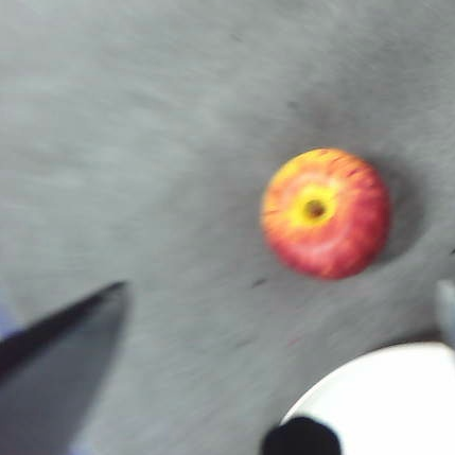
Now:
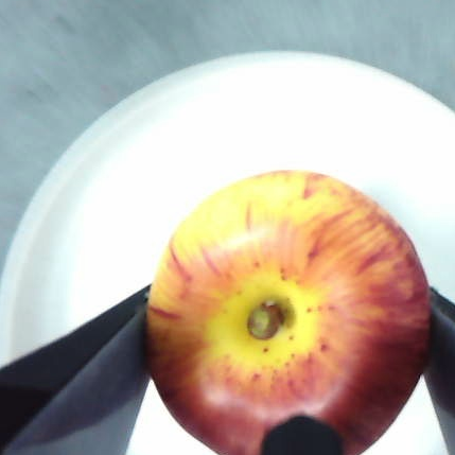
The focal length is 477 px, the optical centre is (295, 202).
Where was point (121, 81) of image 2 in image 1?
[304, 332]
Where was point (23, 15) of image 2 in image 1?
[231, 276]
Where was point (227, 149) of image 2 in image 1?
[390, 402]
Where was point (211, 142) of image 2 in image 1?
[378, 398]
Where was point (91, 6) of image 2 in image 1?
[279, 269]
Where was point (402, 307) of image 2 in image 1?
moved
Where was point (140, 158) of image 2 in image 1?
[327, 416]
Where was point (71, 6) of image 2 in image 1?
[264, 269]
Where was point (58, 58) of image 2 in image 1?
[258, 313]
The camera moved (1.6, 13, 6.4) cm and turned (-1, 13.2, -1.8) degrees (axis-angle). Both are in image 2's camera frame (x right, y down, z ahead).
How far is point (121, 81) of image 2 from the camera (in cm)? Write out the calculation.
In image 1: (304, 332)
Lens distortion: small
Corrected for the turn = (304, 332) rotated by (1, -13.2, 1.8) degrees = (189, 324)
Disparity in y = 324 - 81 = 243 px
Pixels from centre = 324 - 202 = 122 px
Depth = (focal length * move down - pixels from centre * move ahead) / disparity = (477 * 13 - 122 * 6.4) / 243 = (6201 - 780.8) / 243 = 5420.2 / 243 = 22.3 cm
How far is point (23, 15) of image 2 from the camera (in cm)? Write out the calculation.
In image 1: (231, 276)
Lens distortion: small
Corrected for the turn = (231, 276) rotated by (1, -13.2, 1.8) degrees = (111, 268)
Disparity in y = 268 - 15 = 253 px
Pixels from centre = 268 - 202 = 66 px
Depth = (focal length * move down - pixels from centre * move ahead) / disparity = (477 * 13 - 66 * 6.4) / 253 = (6201 - 422.4) / 253 = 5778.6 / 253 = 22.8 cm
